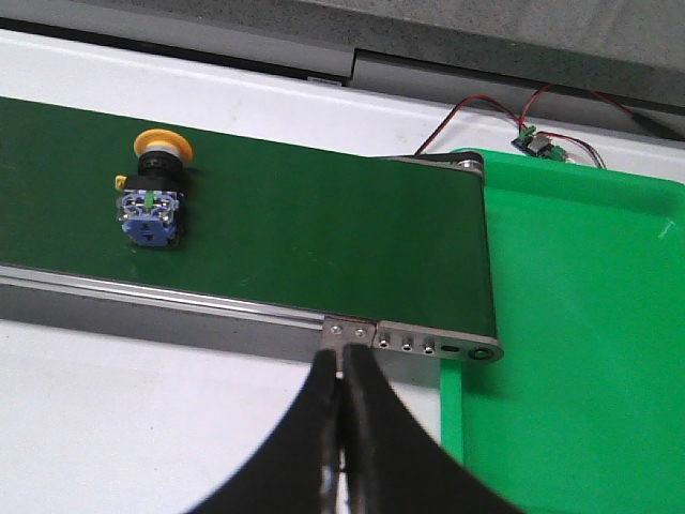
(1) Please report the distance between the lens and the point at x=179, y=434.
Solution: roughly 333 mm
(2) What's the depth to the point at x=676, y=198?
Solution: roughly 493 mm
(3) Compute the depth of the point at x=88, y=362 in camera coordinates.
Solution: roughly 354 mm
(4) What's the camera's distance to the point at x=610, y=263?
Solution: roughly 461 mm
